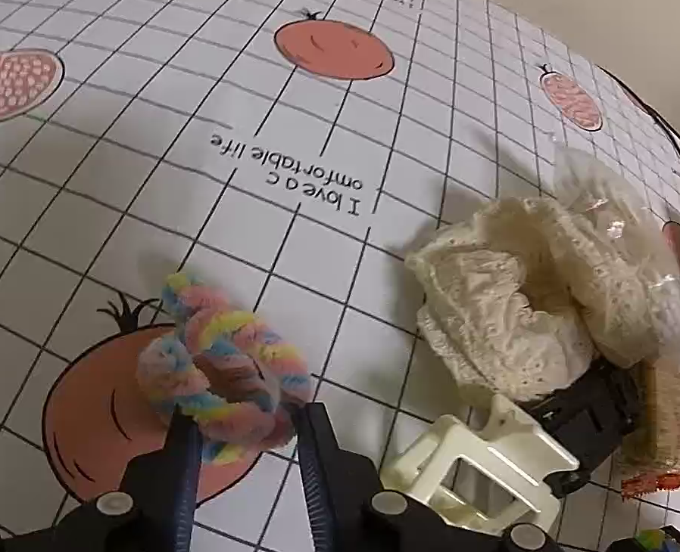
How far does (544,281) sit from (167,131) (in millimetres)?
162

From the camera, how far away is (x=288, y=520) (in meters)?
0.13

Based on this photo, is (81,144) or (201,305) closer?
(201,305)

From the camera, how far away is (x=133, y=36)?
203 mm

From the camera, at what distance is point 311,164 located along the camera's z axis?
193 mm

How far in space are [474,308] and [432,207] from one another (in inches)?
2.71

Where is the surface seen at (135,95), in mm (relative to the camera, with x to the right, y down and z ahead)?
(-88, -83, 184)

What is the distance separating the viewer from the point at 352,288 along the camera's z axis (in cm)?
17.1

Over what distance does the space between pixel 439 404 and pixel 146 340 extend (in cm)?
10.3

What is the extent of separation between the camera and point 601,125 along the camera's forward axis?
1.038ft

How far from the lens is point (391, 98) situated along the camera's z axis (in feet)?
0.77

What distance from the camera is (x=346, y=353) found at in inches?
6.21

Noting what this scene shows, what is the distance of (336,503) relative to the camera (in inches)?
2.93

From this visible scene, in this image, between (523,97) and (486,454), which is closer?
(486,454)

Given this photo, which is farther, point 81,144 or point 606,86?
point 606,86

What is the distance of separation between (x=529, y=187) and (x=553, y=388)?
0.13 meters

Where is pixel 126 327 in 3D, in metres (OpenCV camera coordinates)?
(-0.068, 0.016, 0.137)
